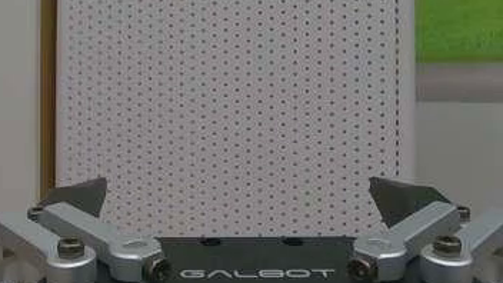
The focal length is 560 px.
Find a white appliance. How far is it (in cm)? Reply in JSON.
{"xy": [235, 76], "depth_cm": 80.1}
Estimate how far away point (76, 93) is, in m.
0.863
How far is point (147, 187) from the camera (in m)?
0.829
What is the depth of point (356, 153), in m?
0.756
